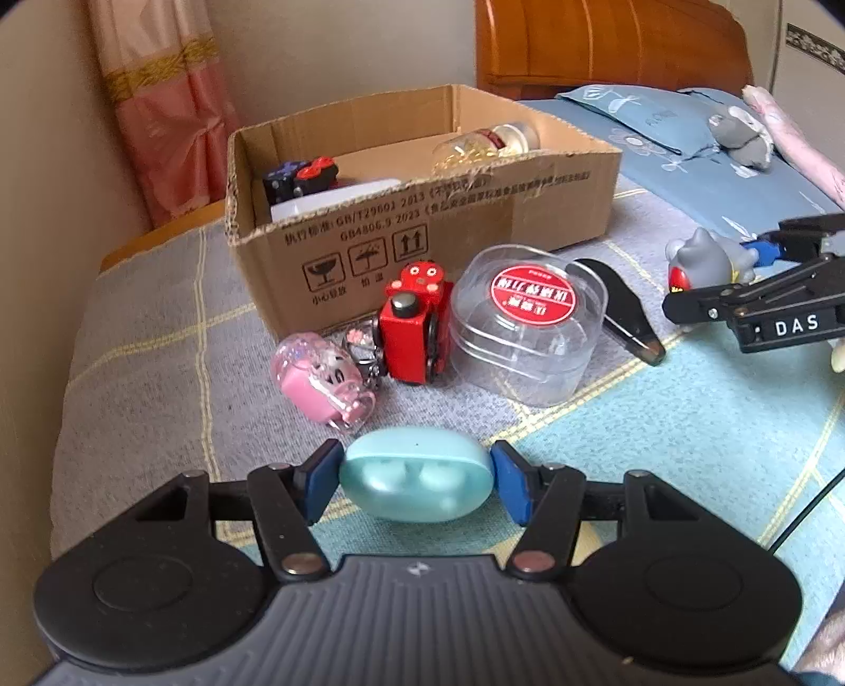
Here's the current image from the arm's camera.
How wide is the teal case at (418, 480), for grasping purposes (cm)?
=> 3.5 cm
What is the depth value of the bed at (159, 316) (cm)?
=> 24.4 cm
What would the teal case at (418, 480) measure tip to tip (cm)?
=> 5.4 cm
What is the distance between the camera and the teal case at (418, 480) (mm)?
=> 128 mm
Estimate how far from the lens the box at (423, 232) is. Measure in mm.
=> 201 mm
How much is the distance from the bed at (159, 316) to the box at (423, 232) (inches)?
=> 7.9 in
